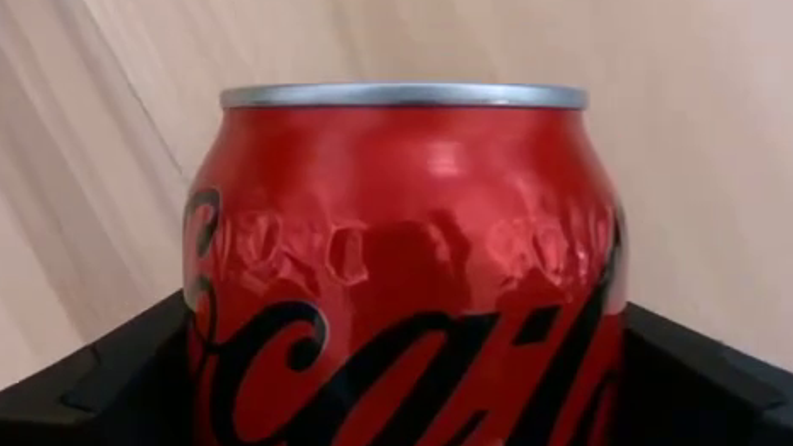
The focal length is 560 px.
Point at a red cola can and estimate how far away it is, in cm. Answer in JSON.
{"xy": [404, 266], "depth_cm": 6.4}
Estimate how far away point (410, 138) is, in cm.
6.7
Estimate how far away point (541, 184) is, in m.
0.068
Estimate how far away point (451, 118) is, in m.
0.068
